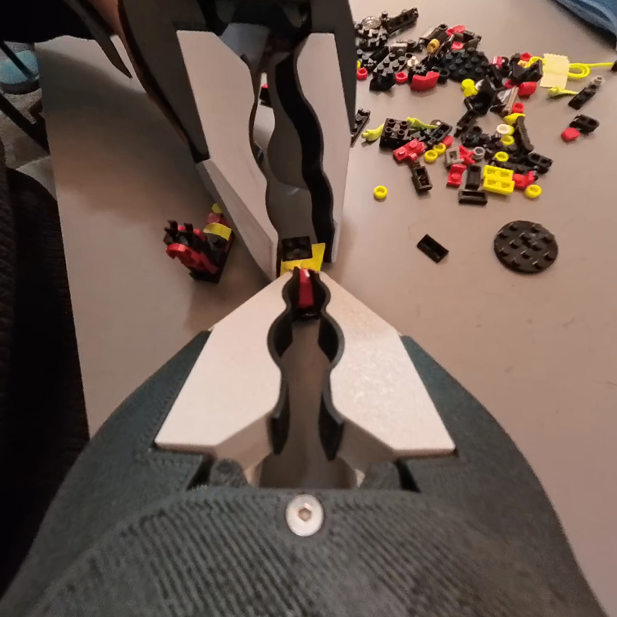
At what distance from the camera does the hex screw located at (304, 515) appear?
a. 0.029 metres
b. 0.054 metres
b. 0.054 metres

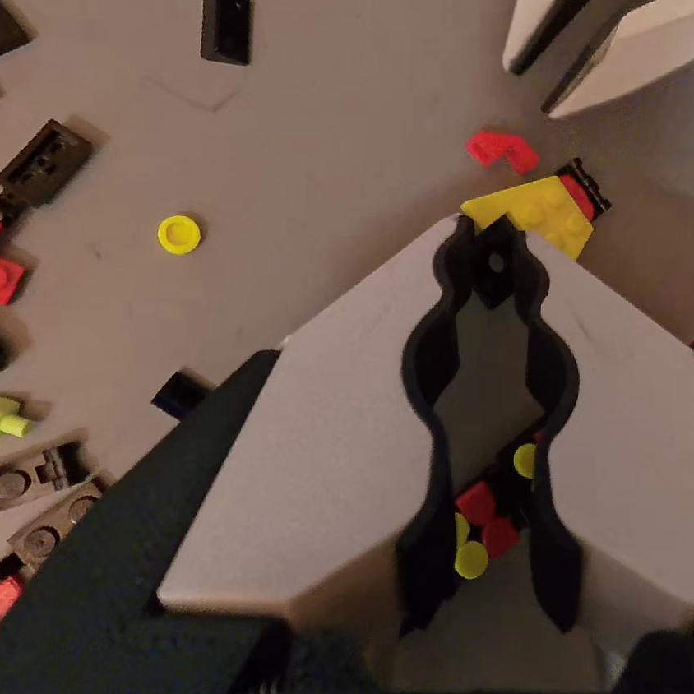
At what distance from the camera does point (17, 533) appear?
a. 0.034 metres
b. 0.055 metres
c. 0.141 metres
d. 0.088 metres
c. 0.141 metres

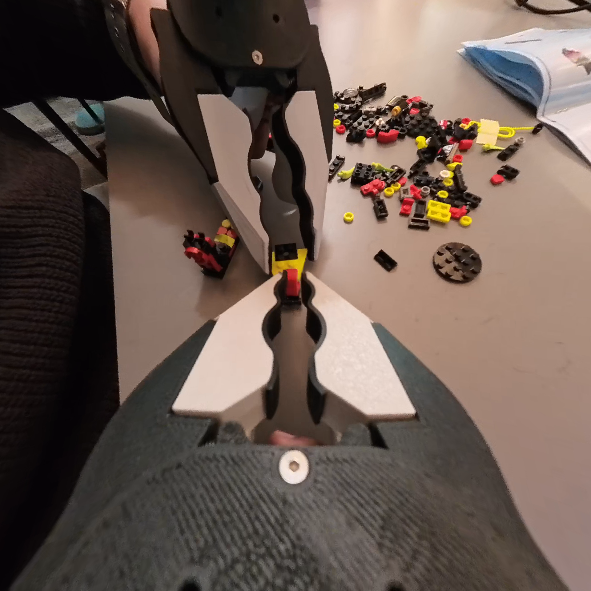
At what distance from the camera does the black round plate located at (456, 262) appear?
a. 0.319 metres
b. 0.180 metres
b. 0.180 metres

